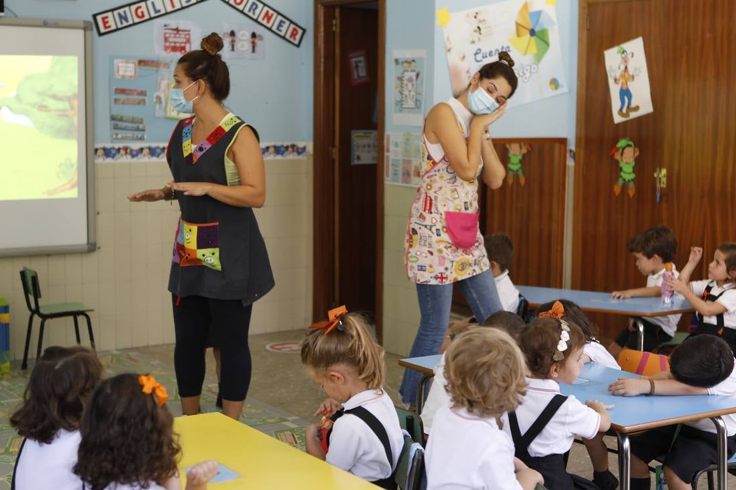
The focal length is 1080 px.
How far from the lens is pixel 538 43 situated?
613cm

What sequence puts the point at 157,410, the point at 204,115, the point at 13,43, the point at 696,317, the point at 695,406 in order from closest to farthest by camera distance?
the point at 157,410, the point at 695,406, the point at 204,115, the point at 696,317, the point at 13,43

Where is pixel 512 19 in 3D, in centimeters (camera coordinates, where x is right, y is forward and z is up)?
(81, 603, 127)

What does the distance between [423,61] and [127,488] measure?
13.8 ft

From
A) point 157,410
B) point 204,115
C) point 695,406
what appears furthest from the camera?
point 204,115

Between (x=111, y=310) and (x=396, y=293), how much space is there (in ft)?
5.59

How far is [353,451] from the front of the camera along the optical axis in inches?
101

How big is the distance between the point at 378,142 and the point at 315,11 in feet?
3.66

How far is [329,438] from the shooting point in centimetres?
263

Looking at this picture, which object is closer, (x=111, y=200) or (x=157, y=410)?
(x=157, y=410)

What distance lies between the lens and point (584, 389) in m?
3.25

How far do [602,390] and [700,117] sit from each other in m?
2.81

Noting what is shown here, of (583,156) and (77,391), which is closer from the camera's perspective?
(77,391)

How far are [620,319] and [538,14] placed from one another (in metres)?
1.81

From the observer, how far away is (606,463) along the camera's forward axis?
3467 mm

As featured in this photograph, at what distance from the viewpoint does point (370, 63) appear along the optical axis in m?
7.12

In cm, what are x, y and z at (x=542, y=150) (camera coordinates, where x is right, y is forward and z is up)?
(102, 628, 55)

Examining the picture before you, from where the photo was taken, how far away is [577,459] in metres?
4.36

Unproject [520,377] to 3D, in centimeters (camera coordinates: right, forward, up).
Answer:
(34, 242, -30)

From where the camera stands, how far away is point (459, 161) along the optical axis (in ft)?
14.4

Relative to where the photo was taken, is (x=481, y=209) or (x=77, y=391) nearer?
(x=77, y=391)

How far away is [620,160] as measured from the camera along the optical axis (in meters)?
6.00

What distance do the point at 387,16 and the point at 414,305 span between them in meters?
1.67
